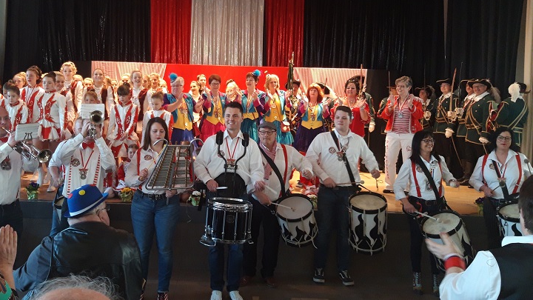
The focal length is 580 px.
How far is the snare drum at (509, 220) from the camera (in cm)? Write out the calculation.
Endpoints: (507, 201), (512, 236)
Actual size: about 31.3 cm
Size in the image = sqrt((512 - 507)^2 + (236 - 201)^2) = 35 px
Distance = focal length * actual size / size in the image = 580 * 31.3 / 35 = 518.7 cm
